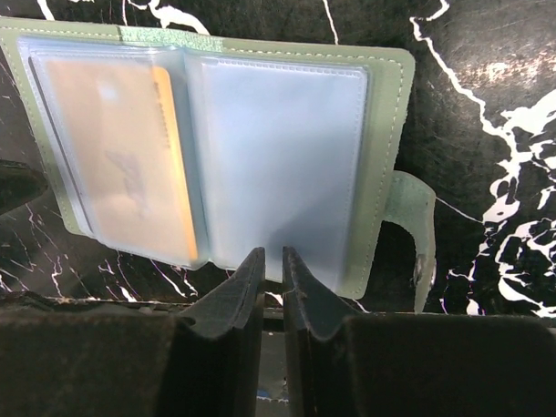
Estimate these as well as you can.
camera range to point (309,231) (cm): 13.9
point (468,208) vs point (7,259) closest: point (468,208)
camera-to-point (213,59) distance (cm): 11.4
depth at point (304,270) (cm): 11.5
direct distance point (213,59)–point (279,23) (cm): 2.4
camera-to-point (279,23) distance (cm): 11.3
point (374,76) z-depth (cm): 10.4
